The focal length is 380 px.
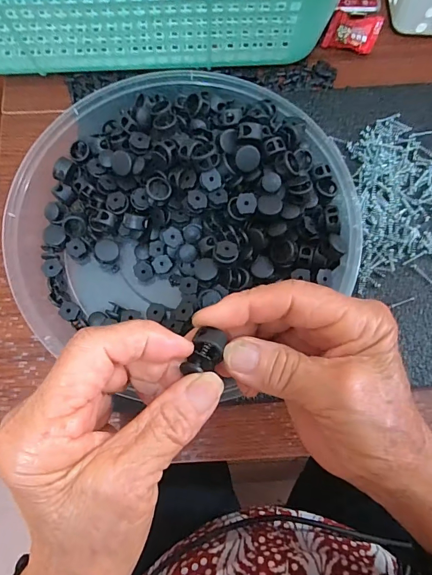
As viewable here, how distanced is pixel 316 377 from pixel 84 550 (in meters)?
0.111

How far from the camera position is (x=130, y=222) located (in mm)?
274

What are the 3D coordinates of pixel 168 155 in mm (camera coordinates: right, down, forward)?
(-31, -87, 259)

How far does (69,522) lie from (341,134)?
12.66 inches

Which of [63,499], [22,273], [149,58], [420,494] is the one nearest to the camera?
[63,499]

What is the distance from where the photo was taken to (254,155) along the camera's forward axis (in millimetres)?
256

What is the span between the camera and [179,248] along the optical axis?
0.274 m

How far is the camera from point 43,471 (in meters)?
0.128

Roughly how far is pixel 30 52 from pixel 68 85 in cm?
3.8

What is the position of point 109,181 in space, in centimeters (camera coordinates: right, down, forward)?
(-7.6, -7.5, 27.9)

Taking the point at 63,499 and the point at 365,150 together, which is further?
the point at 365,150

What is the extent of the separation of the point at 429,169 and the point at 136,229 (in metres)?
0.233

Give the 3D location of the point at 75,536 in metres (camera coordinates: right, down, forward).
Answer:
(-0.050, 0.088, 0.131)

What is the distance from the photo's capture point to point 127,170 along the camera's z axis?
0.273 metres

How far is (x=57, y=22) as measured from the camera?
283mm

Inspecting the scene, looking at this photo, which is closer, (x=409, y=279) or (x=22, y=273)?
(x=22, y=273)

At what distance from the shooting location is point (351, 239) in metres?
0.267

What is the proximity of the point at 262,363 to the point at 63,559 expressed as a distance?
0.355ft

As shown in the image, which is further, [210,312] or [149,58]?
[149,58]

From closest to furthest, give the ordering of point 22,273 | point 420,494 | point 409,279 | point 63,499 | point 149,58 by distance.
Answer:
point 63,499
point 420,494
point 22,273
point 409,279
point 149,58

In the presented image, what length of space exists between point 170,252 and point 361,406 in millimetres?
167

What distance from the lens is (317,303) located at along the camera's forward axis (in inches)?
6.84

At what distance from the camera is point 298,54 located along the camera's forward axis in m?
0.332
